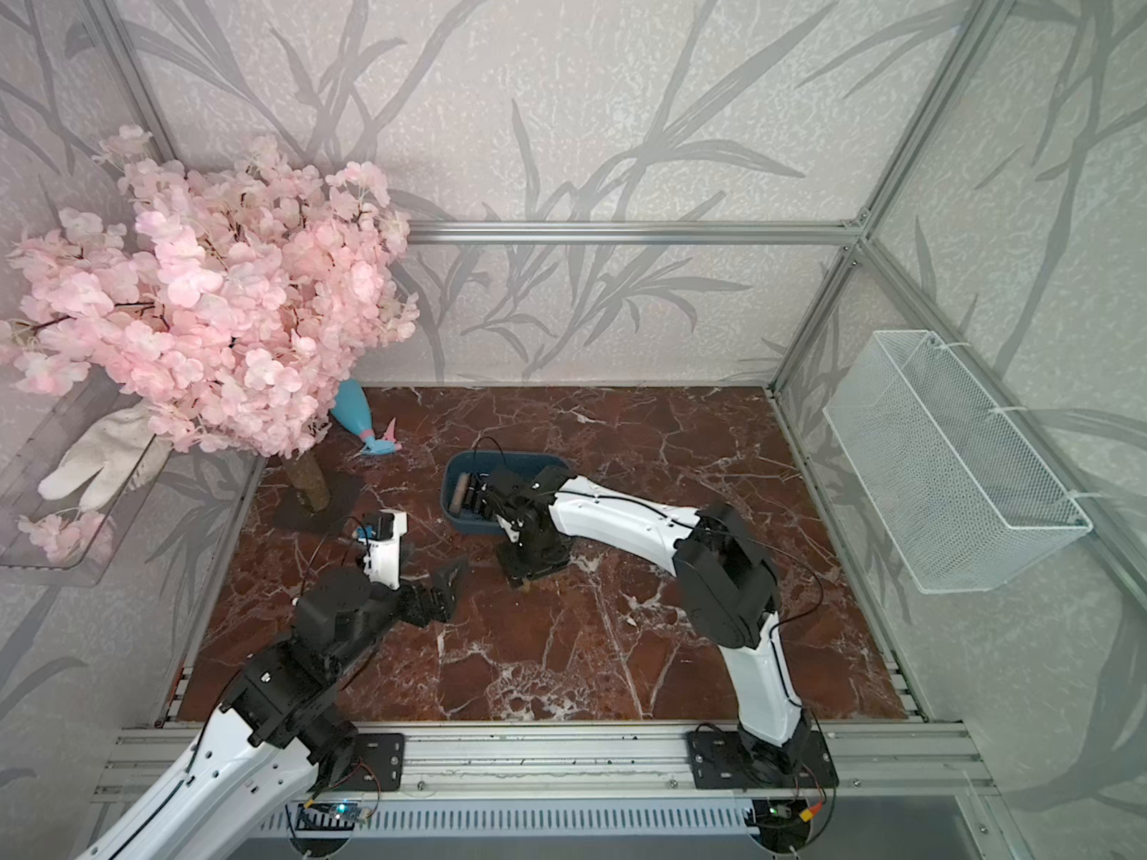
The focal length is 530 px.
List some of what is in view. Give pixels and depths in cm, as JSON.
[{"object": "beige nude lipstick tube", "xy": [457, 507], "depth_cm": 101.0}, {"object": "dark square tree base", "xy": [292, 512], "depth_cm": 100.8}, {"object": "brown artificial tree trunk", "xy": [304, 474], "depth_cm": 92.1}, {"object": "pink cherry blossom tree crown", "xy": [226, 335], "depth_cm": 59.9}]
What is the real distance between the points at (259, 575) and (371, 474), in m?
0.272
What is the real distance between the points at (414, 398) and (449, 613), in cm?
65.7
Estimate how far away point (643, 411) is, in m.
1.186
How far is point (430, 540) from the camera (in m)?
0.983
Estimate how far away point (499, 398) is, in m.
1.213
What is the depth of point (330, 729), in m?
0.661
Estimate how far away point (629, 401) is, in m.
1.211
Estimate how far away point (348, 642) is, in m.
0.553
